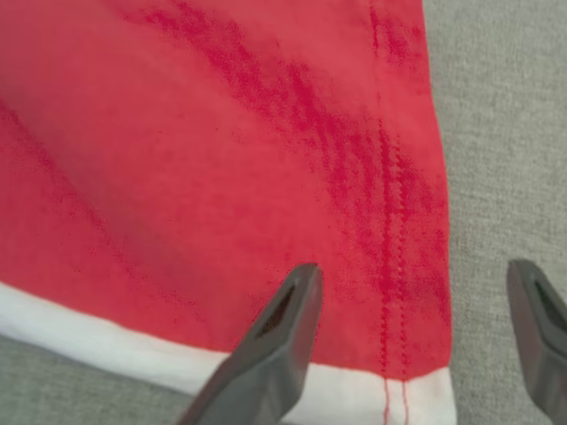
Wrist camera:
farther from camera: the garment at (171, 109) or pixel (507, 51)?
Out of the garment at (171, 109) and pixel (507, 51), the one further from the camera is pixel (507, 51).

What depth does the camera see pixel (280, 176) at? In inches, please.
The depth of pixel (280, 176) is 5.6 inches.

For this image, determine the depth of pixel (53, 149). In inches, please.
The camera sees pixel (53, 149) at a depth of 5.8 inches.

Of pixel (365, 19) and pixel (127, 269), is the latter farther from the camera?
nope

